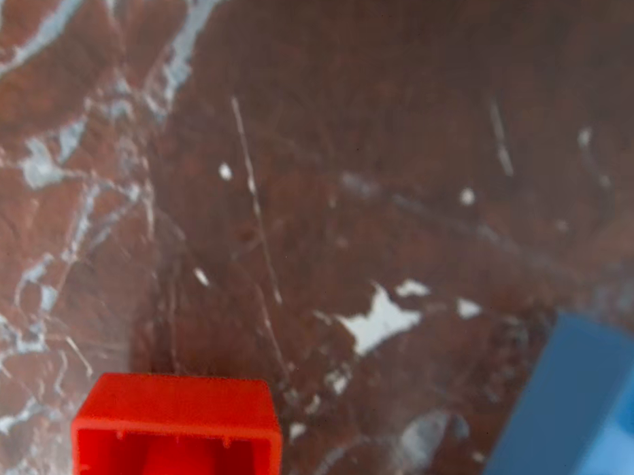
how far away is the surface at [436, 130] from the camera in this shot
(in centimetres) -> The surface at [436, 130] is at a depth of 8.8 centimetres.
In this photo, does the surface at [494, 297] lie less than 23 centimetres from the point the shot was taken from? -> yes
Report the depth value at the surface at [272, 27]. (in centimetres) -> In this image, the depth of the surface at [272, 27] is roughly 8.4 centimetres.
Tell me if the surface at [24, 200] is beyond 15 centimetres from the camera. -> no
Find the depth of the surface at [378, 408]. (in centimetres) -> The camera's distance to the surface at [378, 408] comes out to 9.2 centimetres.
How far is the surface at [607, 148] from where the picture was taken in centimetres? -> Measured from the camera, the surface at [607, 148] is 9.1 centimetres away.
